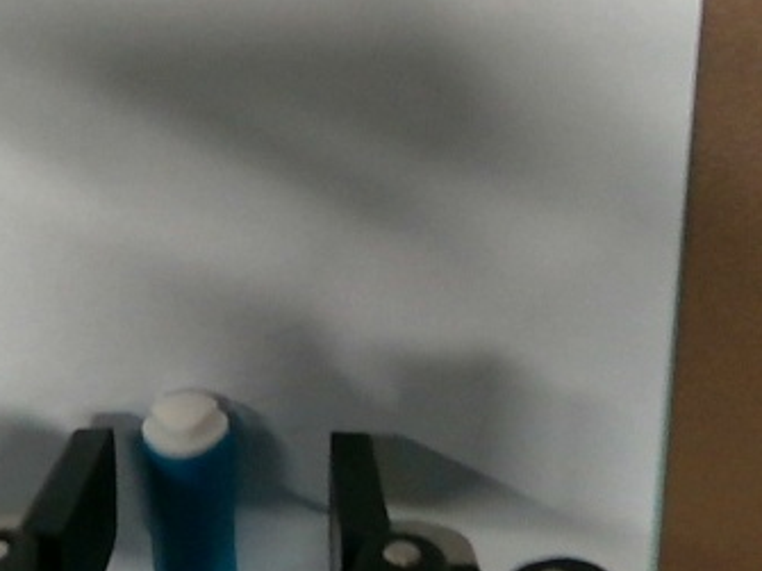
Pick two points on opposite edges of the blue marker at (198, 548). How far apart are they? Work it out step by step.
Physical size ≈ 1.4 cm
Opposite edges: (156, 550), (235, 548)
Size in pixels = √((235 - 156)² + (550 - 548)²) = 79 px
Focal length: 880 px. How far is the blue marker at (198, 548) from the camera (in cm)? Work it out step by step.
Distance from the camera = focal length × physical size / size in pixels = 880 × 1.4 / 79 = 15.6 cm
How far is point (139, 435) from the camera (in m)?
0.165
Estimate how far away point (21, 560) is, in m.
0.115
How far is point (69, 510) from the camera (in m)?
0.129
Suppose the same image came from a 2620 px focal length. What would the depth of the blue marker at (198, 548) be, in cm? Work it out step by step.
Distance from the camera = focal length × physical size / size in pixels = 2620 × 1.4 / 79 = 46.4 cm
